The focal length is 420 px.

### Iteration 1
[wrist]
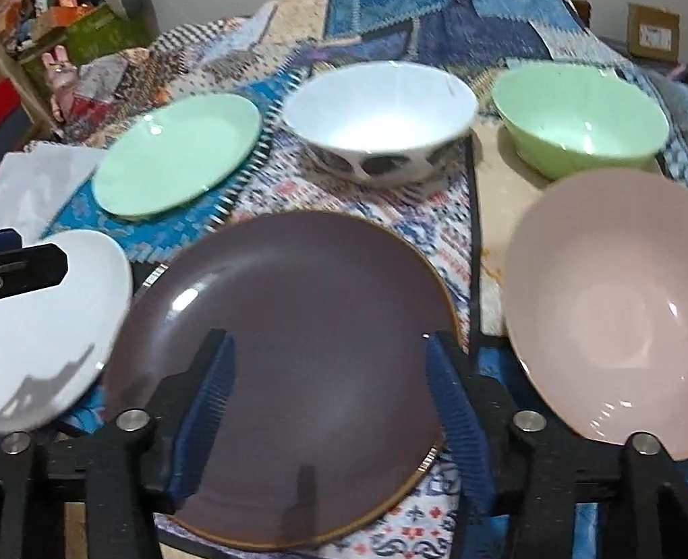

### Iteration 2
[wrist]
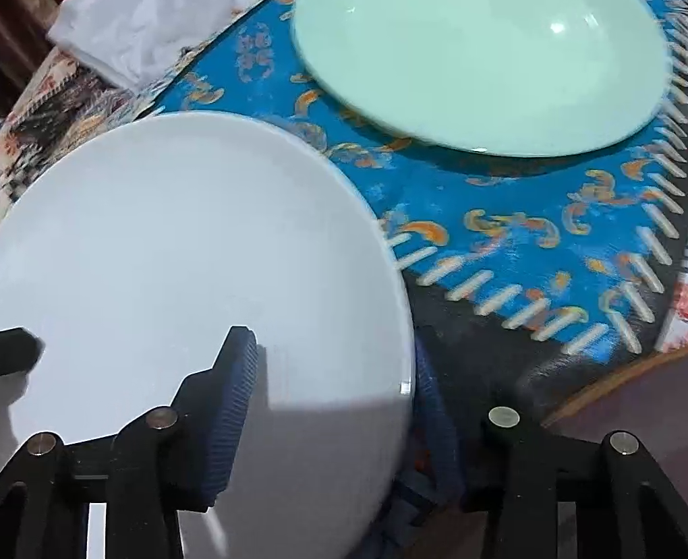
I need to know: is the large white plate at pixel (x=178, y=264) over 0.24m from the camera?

No

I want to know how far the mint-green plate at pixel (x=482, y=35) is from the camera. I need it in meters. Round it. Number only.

0.16

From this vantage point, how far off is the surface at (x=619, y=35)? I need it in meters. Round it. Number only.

0.14

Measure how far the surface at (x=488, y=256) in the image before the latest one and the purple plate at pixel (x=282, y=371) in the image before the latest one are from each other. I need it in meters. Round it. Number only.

0.13

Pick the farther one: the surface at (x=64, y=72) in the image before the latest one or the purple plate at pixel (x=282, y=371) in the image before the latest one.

surface at (x=64, y=72) in the image before the latest one

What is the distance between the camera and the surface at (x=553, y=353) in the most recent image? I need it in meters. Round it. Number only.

0.11

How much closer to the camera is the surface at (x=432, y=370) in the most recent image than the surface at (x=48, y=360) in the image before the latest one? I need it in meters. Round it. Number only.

0.15

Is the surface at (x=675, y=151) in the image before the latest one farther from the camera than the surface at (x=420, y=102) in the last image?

Yes

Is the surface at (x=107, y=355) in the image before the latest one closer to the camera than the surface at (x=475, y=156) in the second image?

No

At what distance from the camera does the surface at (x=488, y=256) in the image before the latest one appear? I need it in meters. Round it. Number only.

0.23

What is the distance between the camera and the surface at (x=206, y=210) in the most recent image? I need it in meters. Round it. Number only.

0.14

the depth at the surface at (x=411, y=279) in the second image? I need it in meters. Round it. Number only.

0.13

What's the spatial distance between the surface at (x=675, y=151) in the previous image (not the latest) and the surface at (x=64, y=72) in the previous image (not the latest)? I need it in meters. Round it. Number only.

1.26

